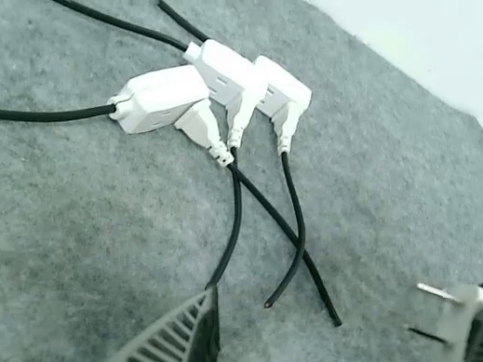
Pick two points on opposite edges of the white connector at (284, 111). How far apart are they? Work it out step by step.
Physical size ~ 6.1 cm
Edge pixels: (282, 68), (287, 152)
Apparent size = sqrt((287 - 282)**2 + (152 - 68)**2) = 84 px
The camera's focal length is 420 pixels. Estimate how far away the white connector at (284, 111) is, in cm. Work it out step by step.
Depth = focal length * physical size / apparent size = 420 * 6.1 / 84 = 30.5 cm
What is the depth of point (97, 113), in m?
0.206
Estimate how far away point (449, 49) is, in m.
0.565
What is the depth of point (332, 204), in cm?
32.6
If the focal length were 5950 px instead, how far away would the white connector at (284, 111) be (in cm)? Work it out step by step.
Depth = focal length * physical size / apparent size = 5950 * 6.1 / 84 = 432.1 cm
